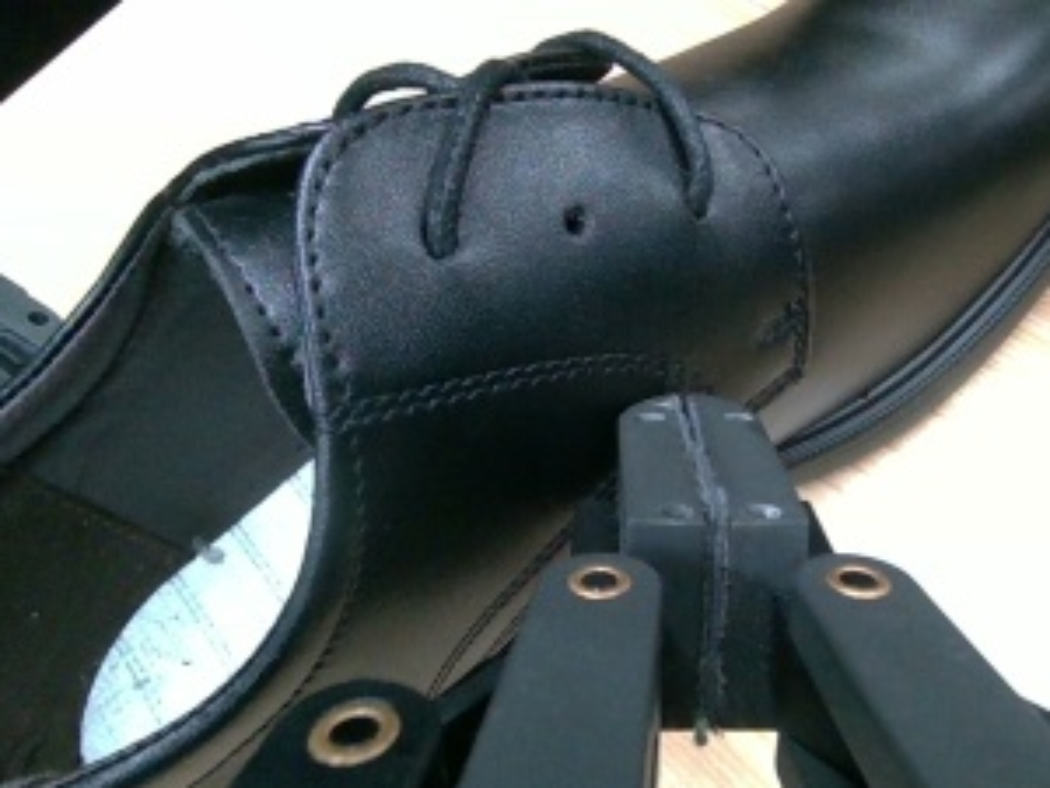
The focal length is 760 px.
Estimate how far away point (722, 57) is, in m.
0.131
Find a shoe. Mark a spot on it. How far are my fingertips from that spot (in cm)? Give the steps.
Where the fingertips would meet: at (681, 464), depth ~ 11.2 cm
Shoe: at (764, 222), depth ~ 11.8 cm
Ahead = object depth - fingertip depth = 11.8 - 11.2 = 0.6 cm
Right of the fingertips ~ 1.4 cm
Down from the fingertips ~ -3.7 cm
Distance = sqrt(ahead**2 + right**2 + down**2) = sqrt(0.6**2 + 1.4**2 + (-3.7)**2) = 4.0 cm
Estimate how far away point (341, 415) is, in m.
0.086
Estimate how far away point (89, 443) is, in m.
0.129
